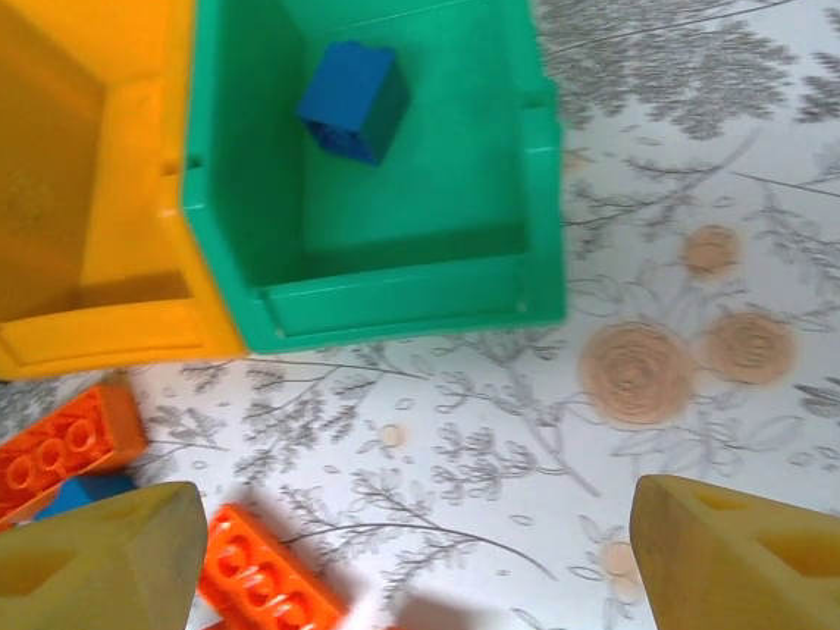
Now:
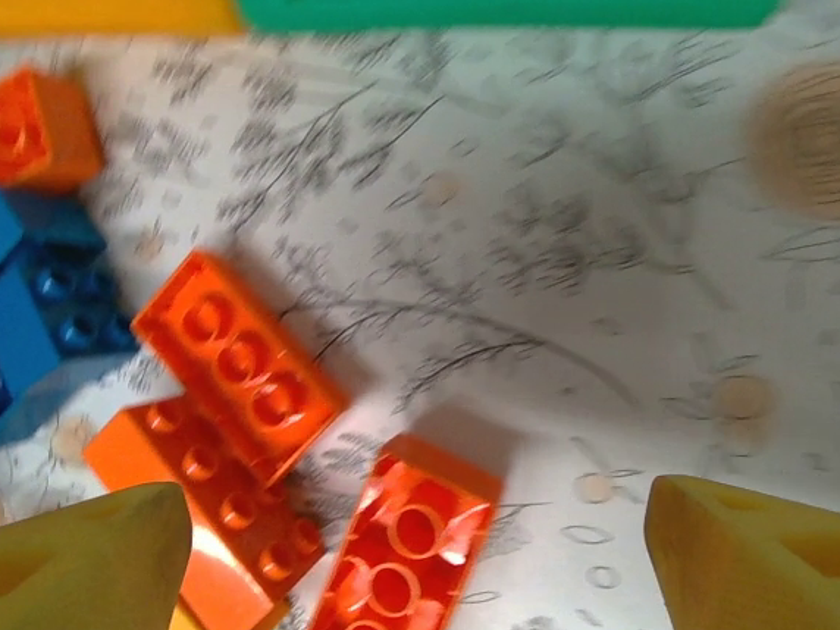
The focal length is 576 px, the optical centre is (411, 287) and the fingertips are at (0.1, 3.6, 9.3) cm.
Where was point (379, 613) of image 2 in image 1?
out of view
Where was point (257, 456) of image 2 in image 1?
out of view
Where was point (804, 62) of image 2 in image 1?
[605, 325]
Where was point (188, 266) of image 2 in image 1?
[218, 517]
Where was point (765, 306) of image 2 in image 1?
[620, 489]
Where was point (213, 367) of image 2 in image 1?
[242, 596]
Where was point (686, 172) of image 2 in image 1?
[552, 403]
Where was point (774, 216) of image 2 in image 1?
[611, 426]
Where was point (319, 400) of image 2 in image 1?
[323, 609]
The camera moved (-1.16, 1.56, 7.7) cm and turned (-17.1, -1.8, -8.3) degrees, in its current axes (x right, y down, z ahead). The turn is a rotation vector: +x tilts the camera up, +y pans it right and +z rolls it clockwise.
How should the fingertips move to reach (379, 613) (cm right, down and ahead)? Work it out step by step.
Match in image 1: out of view, so can't triangulate
Depth ≈ 13.9 cm
Right of the camera = (x − centre x) × depth / focal length = (379 − 411) × 13.9 / 576 = -0.8 cm
Down from the camera = (y − centre y) × depth / focal length = (613 − 287) × 13.9 / 576 = 7.9 cm
Offset = (right, down, depth) − fingertips = (-0.8, 7.9, 13.9) − (0.1, 3.6, 9.3) = (-0.9, 4.3, 4.6) cm
Between the fingers? no
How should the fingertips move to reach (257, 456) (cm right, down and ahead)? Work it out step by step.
Match in image 1: out of view, so can't triangulate
Depth ≈ 15.8 cm
Right of the camera = (x − centre x) × depth / focal length = (257 − 411) × 15.8 / 576 = -4.2 cm
Down from the camera = (y − centre y) × depth / focal length = (456 − 287) × 15.8 / 576 = 4.6 cm
Offset = (right, down, depth) − fingertips = (-4.2, 4.6, 15.8) − (0.1, 3.6, 9.3) = (-4.3, 1.0, 6.5) cm
Between the fingers? no
